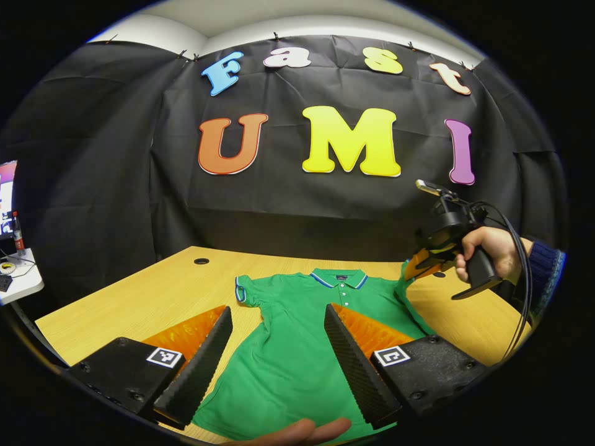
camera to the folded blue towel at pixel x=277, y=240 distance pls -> I can't answer that: there isn't a folded blue towel in the photo.
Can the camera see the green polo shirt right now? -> yes
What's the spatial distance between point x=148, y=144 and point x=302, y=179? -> 0.751 m
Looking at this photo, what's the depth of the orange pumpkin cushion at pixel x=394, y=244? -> There isn't an orange pumpkin cushion in this view.
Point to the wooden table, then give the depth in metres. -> x=135, y=303, 0.292 m
